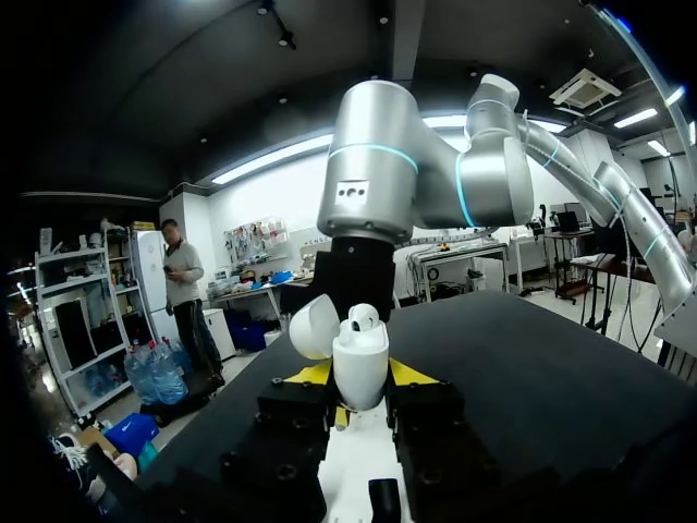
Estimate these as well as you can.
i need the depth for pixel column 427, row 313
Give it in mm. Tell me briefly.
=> Pixel column 427, row 313 sits about 596 millimeters away.
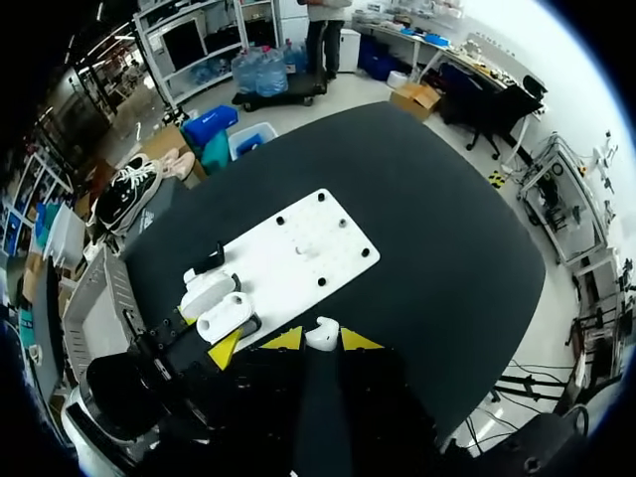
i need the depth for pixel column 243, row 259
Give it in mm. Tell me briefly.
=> Pixel column 243, row 259 sits about 317 millimeters away.
